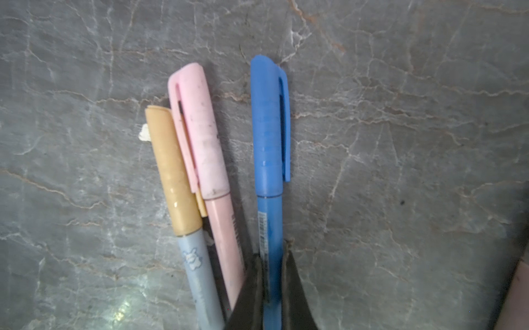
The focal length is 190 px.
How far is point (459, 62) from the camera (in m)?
0.09
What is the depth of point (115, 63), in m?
0.10
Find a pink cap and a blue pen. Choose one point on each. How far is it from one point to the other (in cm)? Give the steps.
Pink cap: at (186, 85), depth ≈ 8.2 cm
Blue pen: at (270, 103), depth ≈ 8.0 cm
Gap in the image plane ≈ 3.8 cm
Depth gap = 8.2 - 8.0 = 0.2 cm
Straight-line distance = √(gap in the image plane² + depth gap²) = √(3.8² + 0.2²) = 3.8 cm
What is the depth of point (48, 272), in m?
0.10
